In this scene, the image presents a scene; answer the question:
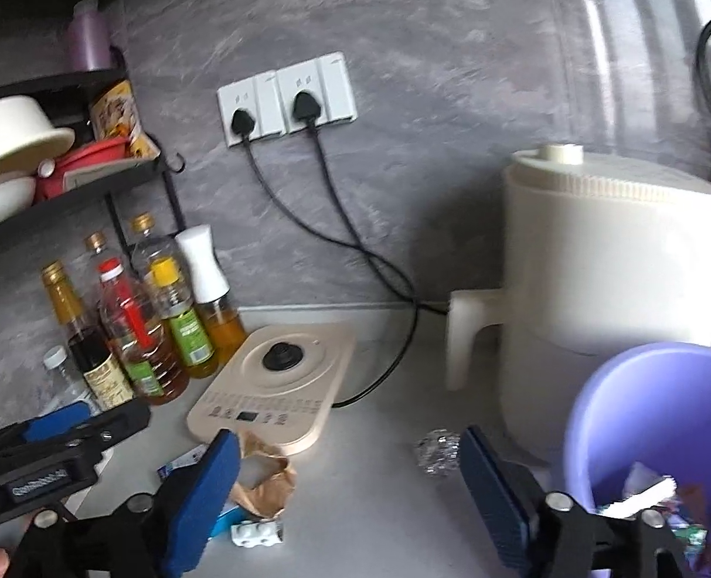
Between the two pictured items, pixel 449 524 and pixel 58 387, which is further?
pixel 58 387

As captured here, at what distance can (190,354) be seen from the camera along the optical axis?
18.86 inches

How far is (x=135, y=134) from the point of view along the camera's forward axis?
1.412ft

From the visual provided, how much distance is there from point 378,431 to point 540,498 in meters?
0.311

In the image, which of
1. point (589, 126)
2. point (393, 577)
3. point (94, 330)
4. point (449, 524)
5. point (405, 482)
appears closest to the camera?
point (393, 577)

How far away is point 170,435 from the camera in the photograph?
391mm

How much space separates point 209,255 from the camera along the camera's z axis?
0.466 meters

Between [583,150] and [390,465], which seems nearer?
[390,465]

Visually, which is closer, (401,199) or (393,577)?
(393,577)

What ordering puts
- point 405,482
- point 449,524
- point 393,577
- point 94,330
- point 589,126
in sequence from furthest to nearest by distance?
point 94,330, point 589,126, point 405,482, point 449,524, point 393,577

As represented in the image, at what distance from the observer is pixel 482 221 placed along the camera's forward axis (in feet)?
1.375

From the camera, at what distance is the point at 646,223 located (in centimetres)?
16.2

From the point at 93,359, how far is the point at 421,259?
18.05 inches

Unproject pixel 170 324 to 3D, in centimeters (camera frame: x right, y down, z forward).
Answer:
(-26.4, 4.4, 46.5)

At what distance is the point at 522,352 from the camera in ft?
0.879

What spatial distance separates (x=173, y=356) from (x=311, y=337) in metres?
0.204

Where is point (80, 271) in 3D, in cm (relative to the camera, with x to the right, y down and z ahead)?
(-45.1, -4.5, 46.8)

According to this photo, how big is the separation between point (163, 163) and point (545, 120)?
0.505m

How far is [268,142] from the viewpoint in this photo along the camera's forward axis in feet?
1.432

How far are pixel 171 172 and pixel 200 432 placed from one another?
0.382 m

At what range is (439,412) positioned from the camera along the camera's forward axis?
36.9 centimetres

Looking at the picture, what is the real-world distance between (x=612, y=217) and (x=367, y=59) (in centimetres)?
32.3

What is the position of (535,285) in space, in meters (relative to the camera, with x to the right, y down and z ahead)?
(0.128, -0.006, 0.234)
